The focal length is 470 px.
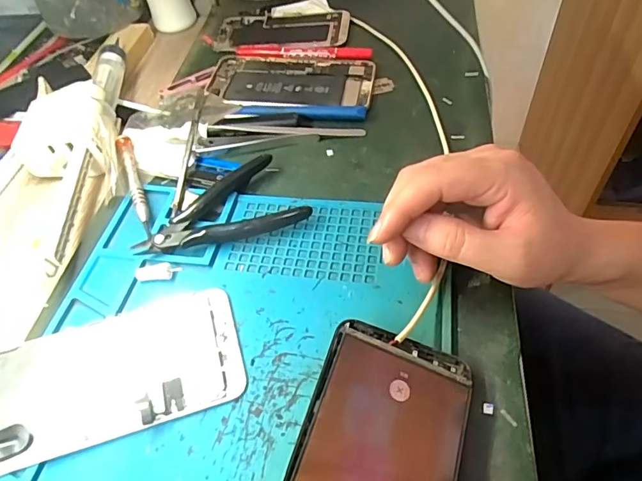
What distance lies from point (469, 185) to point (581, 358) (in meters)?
0.376

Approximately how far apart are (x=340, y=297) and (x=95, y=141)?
23.4 centimetres

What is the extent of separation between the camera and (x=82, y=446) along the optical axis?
24.7 cm

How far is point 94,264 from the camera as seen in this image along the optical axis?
1.067ft

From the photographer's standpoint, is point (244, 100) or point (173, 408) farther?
point (244, 100)

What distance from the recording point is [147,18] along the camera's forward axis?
0.538 meters

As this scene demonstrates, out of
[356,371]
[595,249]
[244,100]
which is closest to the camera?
[356,371]

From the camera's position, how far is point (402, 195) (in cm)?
24.6

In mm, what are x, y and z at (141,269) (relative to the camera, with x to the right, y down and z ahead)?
(-121, 20, 315)

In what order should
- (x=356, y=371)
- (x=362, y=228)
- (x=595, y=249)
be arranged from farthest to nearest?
(x=362, y=228) → (x=595, y=249) → (x=356, y=371)

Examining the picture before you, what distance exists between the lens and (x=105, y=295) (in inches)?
12.11

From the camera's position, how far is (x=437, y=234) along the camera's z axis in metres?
0.250

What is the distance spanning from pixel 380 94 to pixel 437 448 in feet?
1.023

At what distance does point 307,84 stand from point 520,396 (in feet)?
1.039

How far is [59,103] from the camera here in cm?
38.6

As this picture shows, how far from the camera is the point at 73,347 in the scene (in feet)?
0.926

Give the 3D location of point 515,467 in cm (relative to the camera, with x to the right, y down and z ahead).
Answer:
(9.5, 11.1, 22.7)

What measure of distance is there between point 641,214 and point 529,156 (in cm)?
41.7

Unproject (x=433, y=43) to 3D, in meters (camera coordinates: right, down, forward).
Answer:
(0.109, -0.192, 0.455)

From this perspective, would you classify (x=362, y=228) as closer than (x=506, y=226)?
No

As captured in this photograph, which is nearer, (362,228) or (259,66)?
(362,228)

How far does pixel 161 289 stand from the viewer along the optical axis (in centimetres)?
30.8

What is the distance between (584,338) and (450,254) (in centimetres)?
36.7
